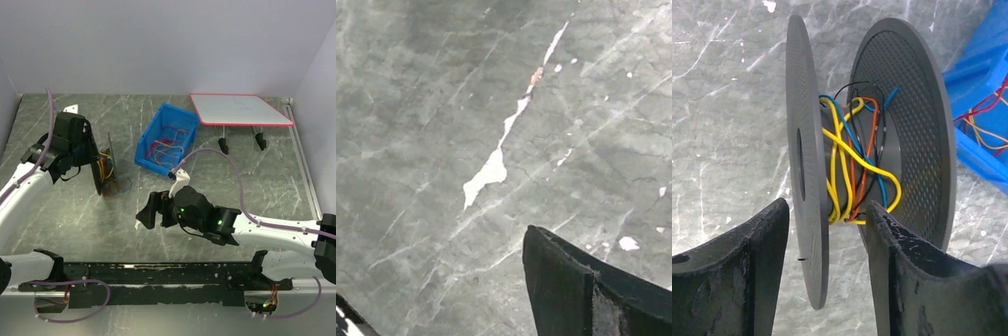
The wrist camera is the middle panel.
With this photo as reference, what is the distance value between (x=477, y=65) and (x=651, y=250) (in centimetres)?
13.7

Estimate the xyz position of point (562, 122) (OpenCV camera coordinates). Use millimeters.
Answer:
(29, -23, 250)

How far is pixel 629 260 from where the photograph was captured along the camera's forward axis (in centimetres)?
23.0

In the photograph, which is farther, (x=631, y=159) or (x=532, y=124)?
(x=532, y=124)

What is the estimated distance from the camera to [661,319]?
0.076 metres

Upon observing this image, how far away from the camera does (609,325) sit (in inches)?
3.50

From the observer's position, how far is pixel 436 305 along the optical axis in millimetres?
268

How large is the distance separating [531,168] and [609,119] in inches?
1.80

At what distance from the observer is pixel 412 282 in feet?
0.906

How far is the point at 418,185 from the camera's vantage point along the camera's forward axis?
0.926ft

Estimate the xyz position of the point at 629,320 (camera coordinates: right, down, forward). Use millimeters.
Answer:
(20, 26, 81)

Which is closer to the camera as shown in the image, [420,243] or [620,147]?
[620,147]

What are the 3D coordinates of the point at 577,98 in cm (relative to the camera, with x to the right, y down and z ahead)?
(3.6, -3.6, 24.8)

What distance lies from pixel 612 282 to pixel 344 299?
0.249 meters

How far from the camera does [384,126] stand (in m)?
0.298

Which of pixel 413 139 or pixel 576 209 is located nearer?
pixel 576 209

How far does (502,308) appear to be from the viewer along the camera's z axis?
9.92 inches

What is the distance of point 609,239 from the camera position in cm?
23.5

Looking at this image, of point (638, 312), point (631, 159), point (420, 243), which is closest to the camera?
point (638, 312)

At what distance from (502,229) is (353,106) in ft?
0.461

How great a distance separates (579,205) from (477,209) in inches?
2.26

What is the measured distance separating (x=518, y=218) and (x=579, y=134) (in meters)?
0.054

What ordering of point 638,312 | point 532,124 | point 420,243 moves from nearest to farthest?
point 638,312
point 532,124
point 420,243
